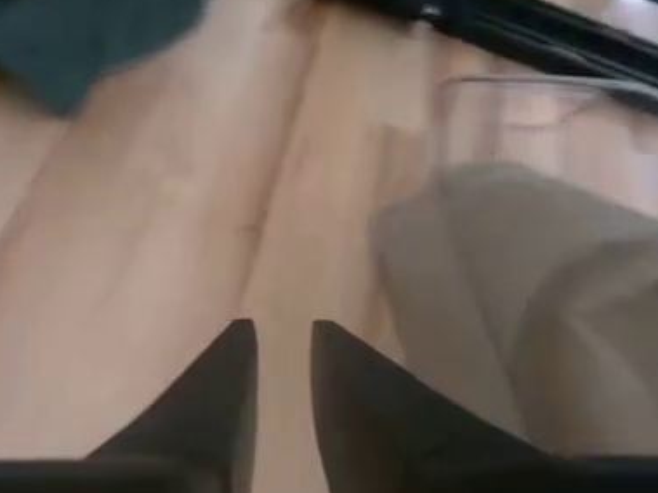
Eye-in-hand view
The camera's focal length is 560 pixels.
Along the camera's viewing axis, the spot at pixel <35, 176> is 30 cm out.
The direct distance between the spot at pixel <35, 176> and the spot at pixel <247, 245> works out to 13 cm.
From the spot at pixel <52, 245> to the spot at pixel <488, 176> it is 24 cm.
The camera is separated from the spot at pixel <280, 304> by 32 cm.
